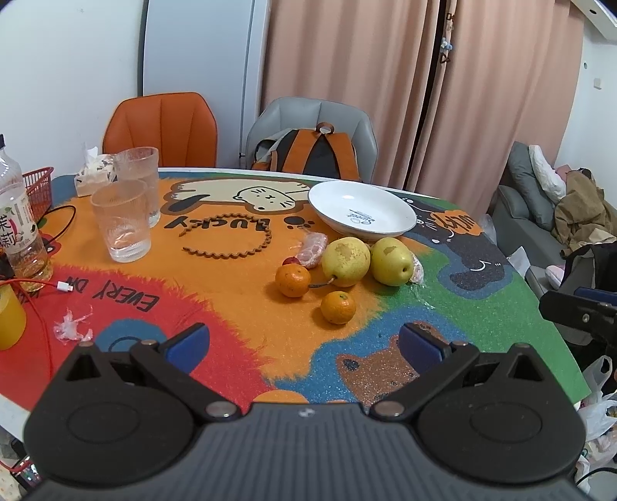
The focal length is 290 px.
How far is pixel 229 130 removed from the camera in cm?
115.1

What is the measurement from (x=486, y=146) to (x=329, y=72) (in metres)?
1.219

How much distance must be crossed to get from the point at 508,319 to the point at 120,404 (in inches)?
19.22

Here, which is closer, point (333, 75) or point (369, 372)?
point (369, 372)

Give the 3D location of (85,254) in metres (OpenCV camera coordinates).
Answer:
(-0.349, -0.002, 0.356)

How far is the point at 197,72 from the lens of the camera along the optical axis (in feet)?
3.207

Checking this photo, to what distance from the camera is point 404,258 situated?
36.4cm

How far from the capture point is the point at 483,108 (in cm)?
148.1

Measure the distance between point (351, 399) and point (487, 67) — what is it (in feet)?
6.822

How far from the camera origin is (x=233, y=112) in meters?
1.112

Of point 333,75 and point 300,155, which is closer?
point 300,155

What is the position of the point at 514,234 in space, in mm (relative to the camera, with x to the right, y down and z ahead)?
(1493, -154, 1654)

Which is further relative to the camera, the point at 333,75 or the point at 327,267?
the point at 333,75

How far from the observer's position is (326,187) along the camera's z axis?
56.5 centimetres

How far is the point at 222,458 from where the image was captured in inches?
1.71

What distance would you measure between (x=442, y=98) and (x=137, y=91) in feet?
5.614

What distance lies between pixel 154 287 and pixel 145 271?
0.037 m

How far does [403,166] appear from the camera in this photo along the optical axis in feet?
5.694

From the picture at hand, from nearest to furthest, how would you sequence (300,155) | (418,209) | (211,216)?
(211,216) < (418,209) < (300,155)

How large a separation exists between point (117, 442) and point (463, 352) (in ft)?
0.339

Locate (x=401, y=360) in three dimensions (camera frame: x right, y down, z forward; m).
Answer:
(0.108, 0.118, 0.297)

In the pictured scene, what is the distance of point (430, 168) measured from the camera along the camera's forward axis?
1743 mm

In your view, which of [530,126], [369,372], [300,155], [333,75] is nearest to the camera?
[369,372]
